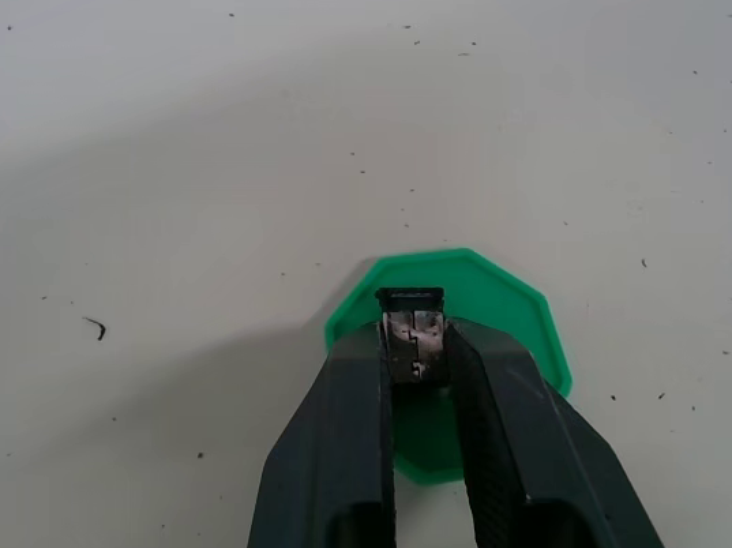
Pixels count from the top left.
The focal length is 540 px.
Query: Pixel (461,314) to pixel (361,256), how far in centimeters? Roughly is fine.
Result: 3 centimetres
Query: Pixel (220,352) to pixel (376,259), how far in centimeters? Roughly is fine.
Result: 4 centimetres
Query: Pixel (270,359) to pixel (394,351), how far in centimeters? Roughly is fine.
Result: 3 centimetres
